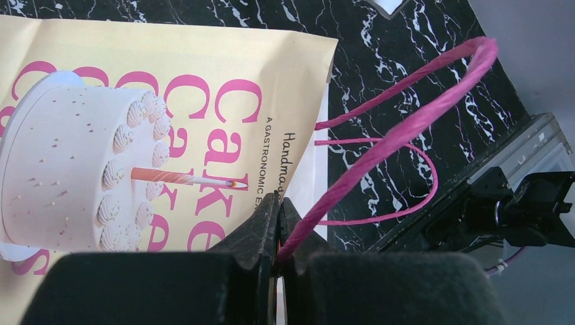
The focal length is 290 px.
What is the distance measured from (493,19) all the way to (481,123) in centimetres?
20.5

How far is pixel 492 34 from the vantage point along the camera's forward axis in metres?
0.538

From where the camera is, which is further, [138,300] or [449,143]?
[449,143]

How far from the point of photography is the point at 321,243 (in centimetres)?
8.7

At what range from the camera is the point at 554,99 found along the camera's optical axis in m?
0.540

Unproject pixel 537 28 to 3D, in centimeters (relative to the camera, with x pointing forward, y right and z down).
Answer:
(50.1, 44.1, -23.8)

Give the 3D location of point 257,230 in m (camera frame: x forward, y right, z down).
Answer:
(0.096, -0.008, 0.021)

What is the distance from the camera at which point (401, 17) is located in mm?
471

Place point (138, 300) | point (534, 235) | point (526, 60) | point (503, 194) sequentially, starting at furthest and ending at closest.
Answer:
point (526, 60)
point (503, 194)
point (534, 235)
point (138, 300)

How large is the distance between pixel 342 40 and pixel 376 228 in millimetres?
279

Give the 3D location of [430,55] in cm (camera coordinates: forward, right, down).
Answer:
(48.2, 24.6, -18.3)

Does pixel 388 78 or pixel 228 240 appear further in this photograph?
pixel 388 78

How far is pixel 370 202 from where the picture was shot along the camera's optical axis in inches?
16.36

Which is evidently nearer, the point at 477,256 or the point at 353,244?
the point at 353,244

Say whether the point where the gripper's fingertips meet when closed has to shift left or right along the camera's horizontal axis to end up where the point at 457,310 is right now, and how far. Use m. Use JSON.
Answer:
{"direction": "right", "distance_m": 0.020}

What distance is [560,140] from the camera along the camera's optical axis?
0.562 m

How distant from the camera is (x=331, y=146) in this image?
0.406 m

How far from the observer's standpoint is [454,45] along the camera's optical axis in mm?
502

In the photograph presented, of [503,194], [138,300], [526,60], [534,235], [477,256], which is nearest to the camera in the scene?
[138,300]

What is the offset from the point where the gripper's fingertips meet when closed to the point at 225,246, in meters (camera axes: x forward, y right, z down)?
(-0.065, -0.014, 0.005)

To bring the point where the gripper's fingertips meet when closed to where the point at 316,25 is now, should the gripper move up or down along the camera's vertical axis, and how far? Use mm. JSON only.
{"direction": "up", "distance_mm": 220}

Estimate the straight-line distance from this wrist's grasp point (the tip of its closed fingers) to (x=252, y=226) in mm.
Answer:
49

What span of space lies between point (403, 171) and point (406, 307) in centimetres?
44.2

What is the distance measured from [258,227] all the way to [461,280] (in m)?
0.072

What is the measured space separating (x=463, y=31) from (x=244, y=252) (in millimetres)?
606

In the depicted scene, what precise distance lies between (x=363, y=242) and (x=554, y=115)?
0.480 m

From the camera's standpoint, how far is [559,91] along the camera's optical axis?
52.6 cm
